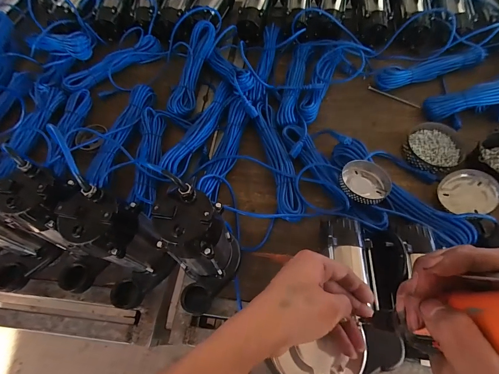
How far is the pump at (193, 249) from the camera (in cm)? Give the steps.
Edge pixels: (162, 171), (210, 305)
True size: about 23.5 cm
Size in the image = sqrt((210 - 162)^2 + (305 - 171)^2) = 142 px
Focal length: about 280 px
Distance from the camera = focal length * true size / size in the image = 280 * 23.5 / 142 = 46.3 cm
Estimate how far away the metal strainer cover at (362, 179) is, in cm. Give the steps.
Edge pixels: (339, 182), (391, 182)
True size: about 11.6 cm
Size in the image = 391 - 339 = 52 px
Distance from the camera = focal length * true size / size in the image = 280 * 11.6 / 52 = 62.5 cm
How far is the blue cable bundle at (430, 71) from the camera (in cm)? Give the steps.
Edge pixels: (374, 82), (487, 54)
True size: about 34.3 cm
Size in the image = sqrt((487 - 374)^2 + (82 - 54)^2) = 116 px
Distance from the camera = focal length * true size / size in the image = 280 * 34.3 / 116 = 82.8 cm
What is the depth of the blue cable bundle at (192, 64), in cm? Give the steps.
Edge pixels: (209, 21), (177, 115)
True size: about 30.5 cm
Size in the image = sqrt((209 - 177)^2 + (115 - 21)^2) = 99 px
Distance from the camera = focal length * true size / size in the image = 280 * 30.5 / 99 = 86.3 cm
